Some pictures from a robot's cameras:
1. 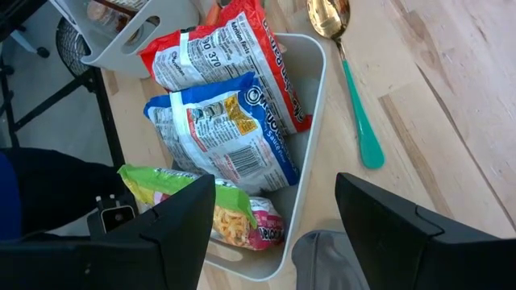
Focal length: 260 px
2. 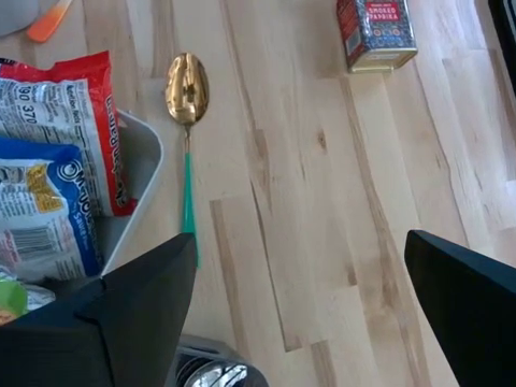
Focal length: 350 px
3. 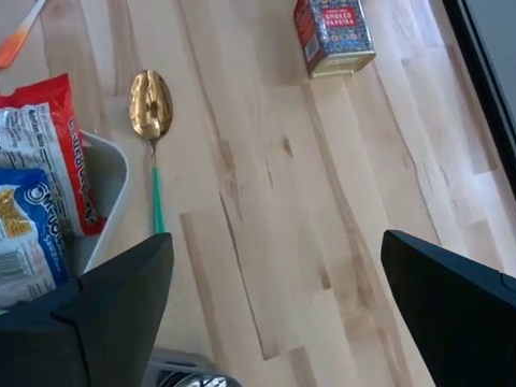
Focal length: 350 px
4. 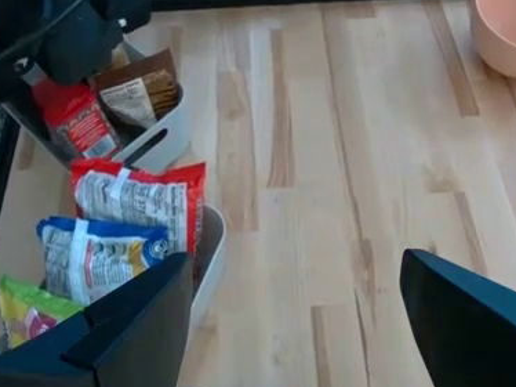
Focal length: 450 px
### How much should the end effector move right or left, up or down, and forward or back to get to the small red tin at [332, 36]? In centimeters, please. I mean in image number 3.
right 7.1; up 7.8; forward 29.9

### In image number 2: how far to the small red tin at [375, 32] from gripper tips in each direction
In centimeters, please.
right 8.9; up 8.2; forward 29.4

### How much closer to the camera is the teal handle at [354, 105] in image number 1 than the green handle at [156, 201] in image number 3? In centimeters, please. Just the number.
7.4

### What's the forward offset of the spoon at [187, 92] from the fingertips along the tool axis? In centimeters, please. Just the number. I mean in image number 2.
24.0

